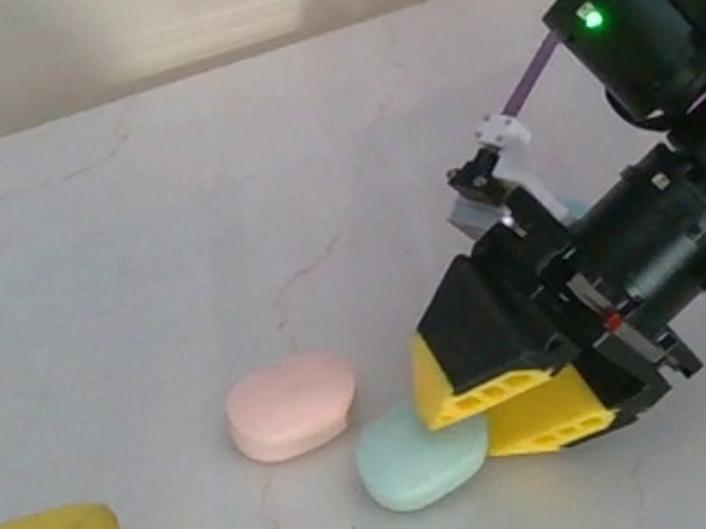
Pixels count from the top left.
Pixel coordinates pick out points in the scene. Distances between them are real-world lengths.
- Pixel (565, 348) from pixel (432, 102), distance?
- 0.356 m
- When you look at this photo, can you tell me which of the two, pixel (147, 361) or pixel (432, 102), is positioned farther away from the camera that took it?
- pixel (432, 102)
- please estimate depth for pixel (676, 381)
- 0.436 m
